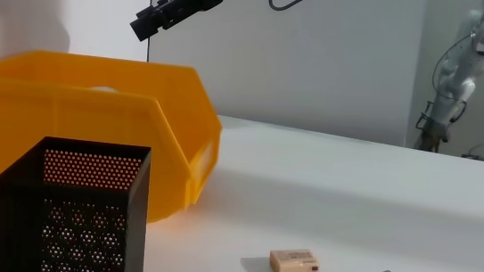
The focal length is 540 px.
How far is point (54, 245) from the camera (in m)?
0.294
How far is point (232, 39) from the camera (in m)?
0.842
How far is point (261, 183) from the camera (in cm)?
58.9
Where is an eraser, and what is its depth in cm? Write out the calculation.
Pixel: (289, 264)
Edges: (270, 264), (318, 263)
Apparent size = sqrt((318 - 270)^2 + (264 - 263)^2) = 48 px
Actual size: about 3.6 cm
Distance = focal length * actual size / apparent size = 540 * 3.6 / 48 = 40.5 cm
